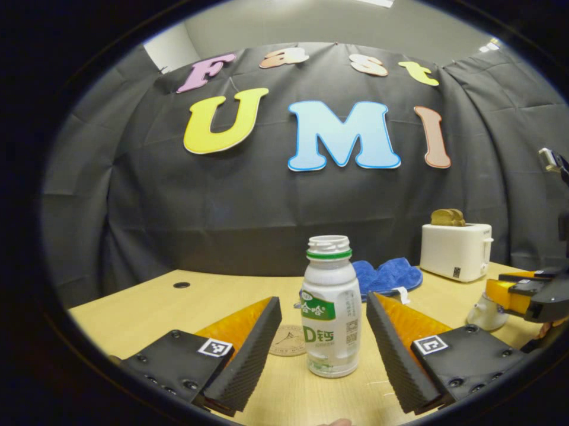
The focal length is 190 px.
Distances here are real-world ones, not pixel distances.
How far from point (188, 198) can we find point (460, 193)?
3.392 feet

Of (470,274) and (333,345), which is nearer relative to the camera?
(333,345)

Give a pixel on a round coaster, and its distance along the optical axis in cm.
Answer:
[288, 341], 24.2 cm

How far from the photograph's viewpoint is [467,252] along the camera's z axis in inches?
11.68

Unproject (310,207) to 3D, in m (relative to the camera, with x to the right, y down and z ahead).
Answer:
(0.078, -0.019, 0.562)

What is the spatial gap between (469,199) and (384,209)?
1.451 feet

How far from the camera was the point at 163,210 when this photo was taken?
60.8 centimetres

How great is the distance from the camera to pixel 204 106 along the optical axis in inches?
23.88

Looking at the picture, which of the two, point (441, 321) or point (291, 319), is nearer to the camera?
point (441, 321)

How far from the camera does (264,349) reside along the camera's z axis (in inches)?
3.48

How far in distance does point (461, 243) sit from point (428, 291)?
16.8 cm

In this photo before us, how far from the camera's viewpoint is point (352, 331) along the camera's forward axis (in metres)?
0.138

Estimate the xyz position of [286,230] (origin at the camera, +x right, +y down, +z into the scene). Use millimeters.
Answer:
(6, 60, 569)

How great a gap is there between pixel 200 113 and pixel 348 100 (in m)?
0.572

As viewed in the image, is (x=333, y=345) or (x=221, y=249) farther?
(x=221, y=249)

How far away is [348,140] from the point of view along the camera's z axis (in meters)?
0.552

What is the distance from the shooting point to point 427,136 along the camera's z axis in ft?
1.732

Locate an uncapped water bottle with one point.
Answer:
(331, 307)

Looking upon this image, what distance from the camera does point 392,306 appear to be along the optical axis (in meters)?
0.102
